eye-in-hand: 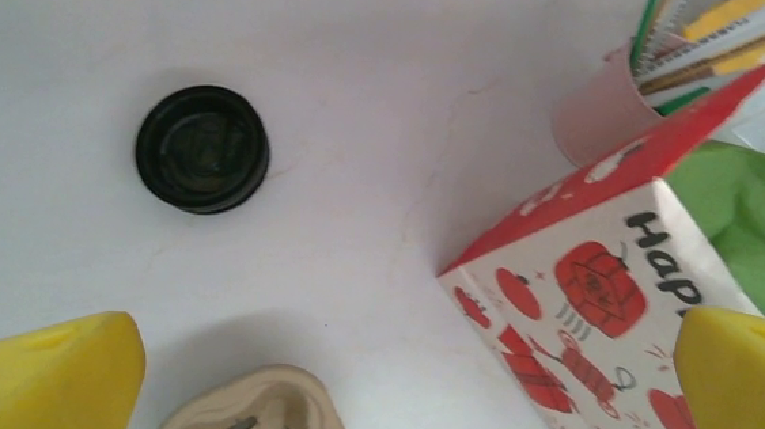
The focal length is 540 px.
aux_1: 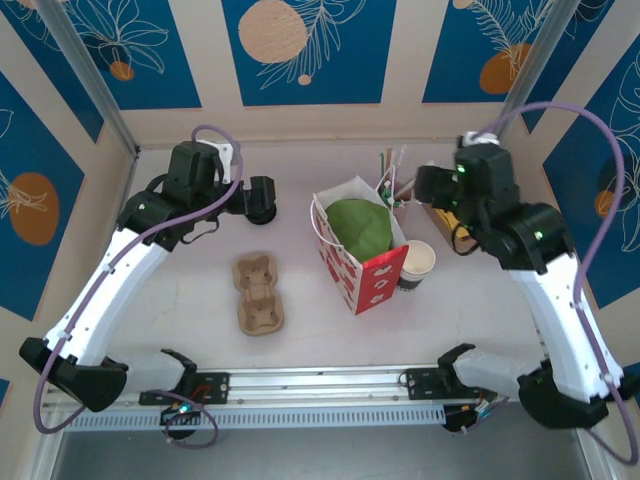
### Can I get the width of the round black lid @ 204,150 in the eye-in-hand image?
~9.1 centimetres

